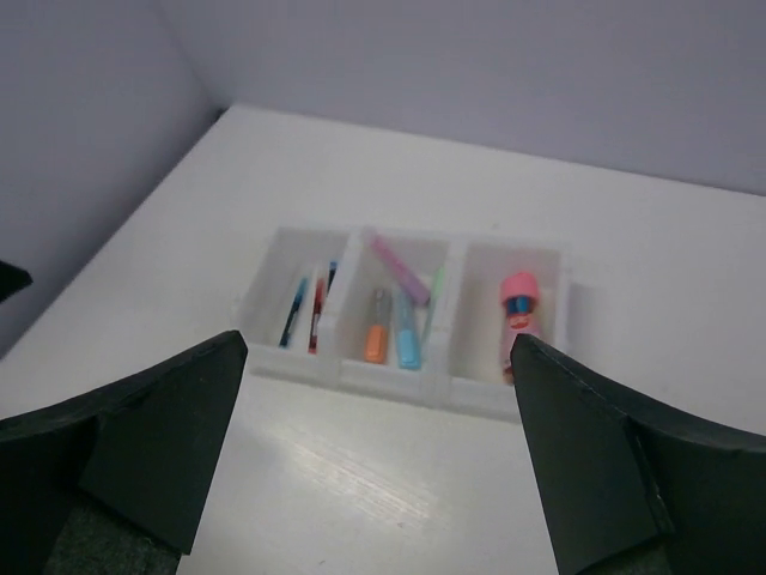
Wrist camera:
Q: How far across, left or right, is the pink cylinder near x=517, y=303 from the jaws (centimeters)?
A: right 13.8 cm
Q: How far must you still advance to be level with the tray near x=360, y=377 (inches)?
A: about 6.5 in
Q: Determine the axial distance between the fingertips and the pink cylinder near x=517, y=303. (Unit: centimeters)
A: about 23.0 cm
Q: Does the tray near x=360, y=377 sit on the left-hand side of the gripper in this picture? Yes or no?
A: yes
